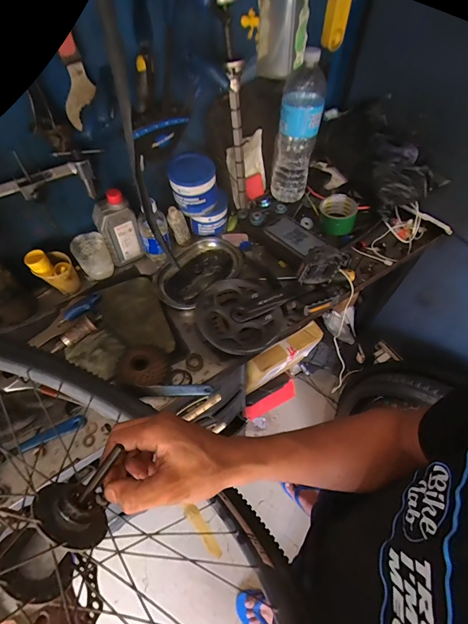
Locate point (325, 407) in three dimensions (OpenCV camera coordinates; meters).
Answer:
(0.412, 0.430, 1.480)

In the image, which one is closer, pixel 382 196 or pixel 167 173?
pixel 167 173

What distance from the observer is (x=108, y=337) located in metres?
0.689

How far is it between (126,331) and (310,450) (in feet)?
1.569

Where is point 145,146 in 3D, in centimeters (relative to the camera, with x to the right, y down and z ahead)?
(-17.4, -32.6, 65.0)

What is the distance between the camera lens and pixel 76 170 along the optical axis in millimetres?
611

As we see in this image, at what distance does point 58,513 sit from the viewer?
0.891ft

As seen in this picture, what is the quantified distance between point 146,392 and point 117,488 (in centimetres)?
33.4

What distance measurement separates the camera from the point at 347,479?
367 mm

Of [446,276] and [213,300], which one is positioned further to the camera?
[446,276]

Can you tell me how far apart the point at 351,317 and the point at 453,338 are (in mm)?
361

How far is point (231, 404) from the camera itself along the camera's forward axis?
36.31 inches

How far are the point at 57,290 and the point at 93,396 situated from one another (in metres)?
0.337

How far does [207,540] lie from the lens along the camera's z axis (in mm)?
407

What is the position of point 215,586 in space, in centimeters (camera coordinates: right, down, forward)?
(-6.4, 96.9, 116.3)

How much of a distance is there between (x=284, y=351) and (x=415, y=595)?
32.97 inches

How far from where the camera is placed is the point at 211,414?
0.834 m

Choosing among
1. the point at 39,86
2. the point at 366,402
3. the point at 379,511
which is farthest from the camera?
the point at 366,402

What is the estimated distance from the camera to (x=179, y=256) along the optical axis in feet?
2.708

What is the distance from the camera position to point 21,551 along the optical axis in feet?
0.903

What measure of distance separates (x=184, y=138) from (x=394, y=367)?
0.954 meters

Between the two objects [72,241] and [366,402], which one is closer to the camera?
[72,241]

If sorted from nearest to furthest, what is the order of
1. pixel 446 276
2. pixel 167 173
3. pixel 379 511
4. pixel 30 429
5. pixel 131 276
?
pixel 379 511 < pixel 30 429 < pixel 167 173 < pixel 131 276 < pixel 446 276
